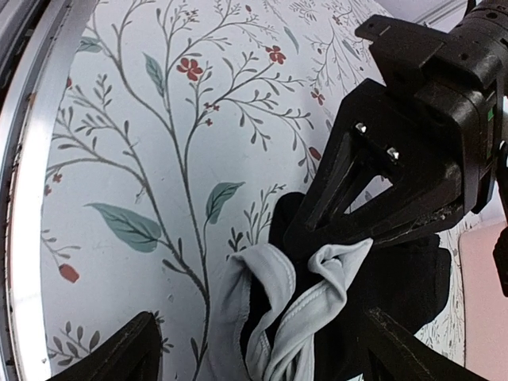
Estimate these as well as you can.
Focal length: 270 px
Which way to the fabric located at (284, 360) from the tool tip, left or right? Right for the fabric located at (284, 360).
